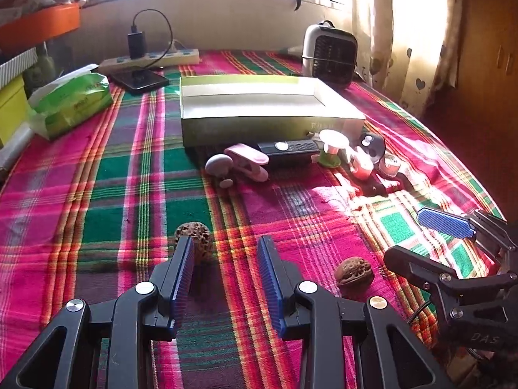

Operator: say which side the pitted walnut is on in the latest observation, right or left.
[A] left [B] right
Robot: B
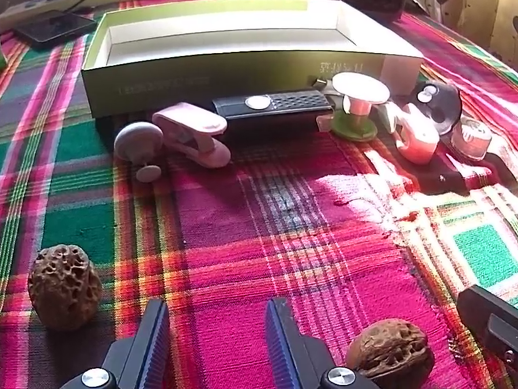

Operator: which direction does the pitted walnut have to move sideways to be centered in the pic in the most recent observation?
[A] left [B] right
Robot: B
